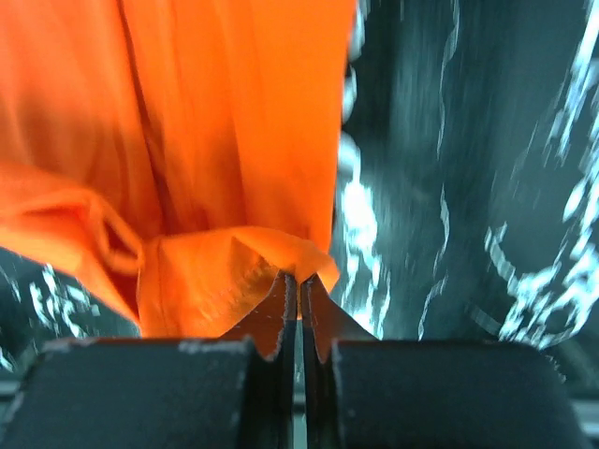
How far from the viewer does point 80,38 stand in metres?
0.166

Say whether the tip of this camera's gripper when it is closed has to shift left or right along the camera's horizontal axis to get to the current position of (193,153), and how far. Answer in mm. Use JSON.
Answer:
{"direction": "left", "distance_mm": 51}

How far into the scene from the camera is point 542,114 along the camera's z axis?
6.99 inches

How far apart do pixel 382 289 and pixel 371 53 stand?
13.7 cm

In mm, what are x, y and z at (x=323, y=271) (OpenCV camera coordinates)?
(8, 17, 147)

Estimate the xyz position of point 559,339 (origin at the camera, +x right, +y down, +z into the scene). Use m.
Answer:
(0.167, 0.072, 0.237)

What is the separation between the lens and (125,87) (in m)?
0.171

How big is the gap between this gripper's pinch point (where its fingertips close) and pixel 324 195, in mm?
59

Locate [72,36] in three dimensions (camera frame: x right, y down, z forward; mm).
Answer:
(-106, -88, 166)

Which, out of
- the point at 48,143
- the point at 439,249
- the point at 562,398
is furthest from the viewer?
the point at 439,249

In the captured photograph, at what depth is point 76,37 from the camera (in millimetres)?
166

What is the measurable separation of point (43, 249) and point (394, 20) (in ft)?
0.624

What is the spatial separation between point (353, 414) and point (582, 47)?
0.672ft

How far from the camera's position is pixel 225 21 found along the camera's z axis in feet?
0.521

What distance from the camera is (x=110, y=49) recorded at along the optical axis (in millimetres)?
166

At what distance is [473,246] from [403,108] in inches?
3.59

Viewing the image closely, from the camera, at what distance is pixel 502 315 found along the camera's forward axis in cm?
23.3

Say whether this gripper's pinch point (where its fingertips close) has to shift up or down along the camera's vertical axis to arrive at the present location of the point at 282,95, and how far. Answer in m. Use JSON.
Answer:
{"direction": "up", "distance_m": 0.081}

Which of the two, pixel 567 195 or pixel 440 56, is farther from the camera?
pixel 567 195

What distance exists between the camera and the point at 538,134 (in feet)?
0.596

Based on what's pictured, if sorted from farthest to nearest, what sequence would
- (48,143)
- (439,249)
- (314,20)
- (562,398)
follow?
(439,249) → (48,143) → (314,20) → (562,398)

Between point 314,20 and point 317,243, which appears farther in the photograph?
point 317,243

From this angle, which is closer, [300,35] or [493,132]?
[300,35]

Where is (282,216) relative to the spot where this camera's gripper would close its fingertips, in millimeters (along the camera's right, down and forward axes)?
(-9, -26, 41)

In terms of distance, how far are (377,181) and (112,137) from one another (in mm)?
138

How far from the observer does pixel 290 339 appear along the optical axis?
81mm

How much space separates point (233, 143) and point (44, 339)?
240mm
